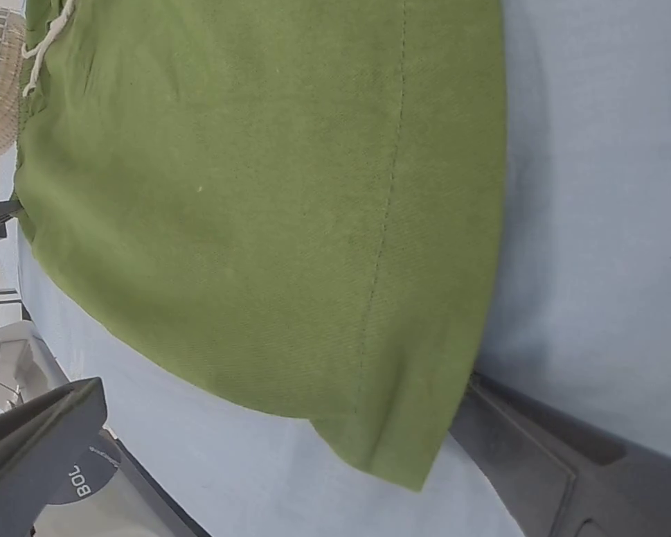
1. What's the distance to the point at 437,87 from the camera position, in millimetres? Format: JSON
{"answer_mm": 68}
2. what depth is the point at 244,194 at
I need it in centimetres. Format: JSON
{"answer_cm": 10.3}
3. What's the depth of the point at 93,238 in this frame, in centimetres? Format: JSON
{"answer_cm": 15.6}
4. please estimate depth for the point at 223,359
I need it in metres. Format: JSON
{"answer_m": 0.105}
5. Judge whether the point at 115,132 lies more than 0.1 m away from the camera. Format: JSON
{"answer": true}
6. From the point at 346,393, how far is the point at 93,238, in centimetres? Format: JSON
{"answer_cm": 14.9}
